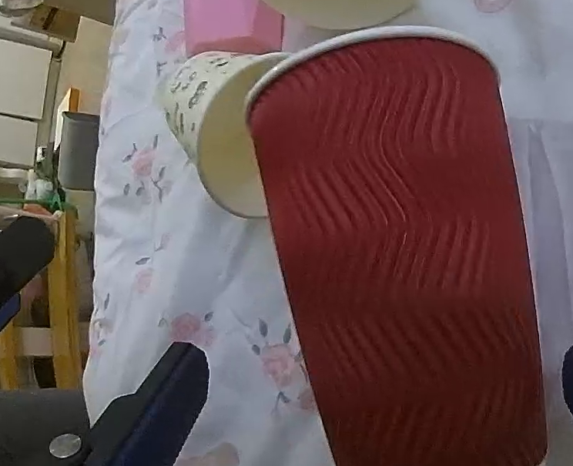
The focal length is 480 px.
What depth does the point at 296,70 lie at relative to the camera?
12.3 centimetres

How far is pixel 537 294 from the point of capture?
5.43 inches

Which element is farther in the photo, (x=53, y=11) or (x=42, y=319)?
(x=42, y=319)

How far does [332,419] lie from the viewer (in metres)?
0.121

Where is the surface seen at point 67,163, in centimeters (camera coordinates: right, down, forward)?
(-77.0, -22.7, 151.1)

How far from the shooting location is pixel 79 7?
872 millimetres

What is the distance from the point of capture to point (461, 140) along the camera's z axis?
0.111 m

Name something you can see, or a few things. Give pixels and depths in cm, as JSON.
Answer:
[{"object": "red ribbed paper cup", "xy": [404, 274], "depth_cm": 10.8}]

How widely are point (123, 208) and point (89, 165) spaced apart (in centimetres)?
137.5

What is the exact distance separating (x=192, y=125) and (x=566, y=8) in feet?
0.502

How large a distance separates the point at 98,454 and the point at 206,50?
204 mm

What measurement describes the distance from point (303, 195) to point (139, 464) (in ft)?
0.253

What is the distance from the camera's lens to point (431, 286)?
0.349 feet

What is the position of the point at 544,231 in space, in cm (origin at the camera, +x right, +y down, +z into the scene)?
(8.4, 0.0, 13.9)

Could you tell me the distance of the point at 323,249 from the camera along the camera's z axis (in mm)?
120

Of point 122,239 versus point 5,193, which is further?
point 5,193

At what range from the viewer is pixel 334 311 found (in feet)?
0.386
